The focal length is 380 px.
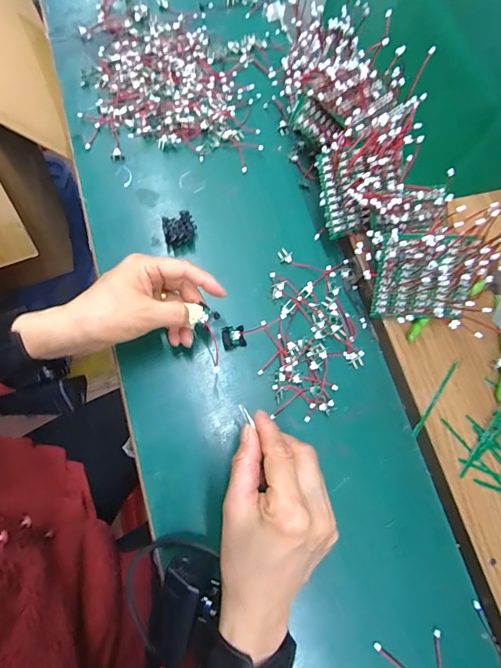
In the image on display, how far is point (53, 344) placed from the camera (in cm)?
30.1

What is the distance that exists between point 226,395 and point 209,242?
0.542 ft

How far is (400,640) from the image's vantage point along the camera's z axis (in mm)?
328

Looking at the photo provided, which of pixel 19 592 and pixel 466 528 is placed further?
pixel 466 528

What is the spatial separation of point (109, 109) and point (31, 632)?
491mm

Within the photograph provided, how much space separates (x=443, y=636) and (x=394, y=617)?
0.146 feet

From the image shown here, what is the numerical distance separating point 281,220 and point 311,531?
308 mm

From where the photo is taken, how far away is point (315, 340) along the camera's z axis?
1.279 ft

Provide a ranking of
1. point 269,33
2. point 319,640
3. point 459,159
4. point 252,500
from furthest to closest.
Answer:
point 459,159 → point 269,33 → point 319,640 → point 252,500

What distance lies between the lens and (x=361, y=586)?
0.344m

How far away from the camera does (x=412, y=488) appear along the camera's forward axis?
36.1cm

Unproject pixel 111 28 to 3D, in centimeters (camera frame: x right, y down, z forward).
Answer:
(-17.6, -38.6, 47.2)

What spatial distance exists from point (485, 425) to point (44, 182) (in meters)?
0.725

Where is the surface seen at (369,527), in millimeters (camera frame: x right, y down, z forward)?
(108, 174, 353)

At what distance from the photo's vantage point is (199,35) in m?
0.484

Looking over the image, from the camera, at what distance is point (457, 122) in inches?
34.59

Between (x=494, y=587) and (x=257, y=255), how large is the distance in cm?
36.0

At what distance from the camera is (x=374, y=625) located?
13.12 inches

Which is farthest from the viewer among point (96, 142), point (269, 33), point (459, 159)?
point (459, 159)

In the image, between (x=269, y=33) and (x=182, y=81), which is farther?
(x=269, y=33)

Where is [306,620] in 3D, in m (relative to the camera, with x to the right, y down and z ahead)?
(0.047, 0.240, 0.333)

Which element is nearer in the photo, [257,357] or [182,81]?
[257,357]

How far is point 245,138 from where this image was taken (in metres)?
0.452
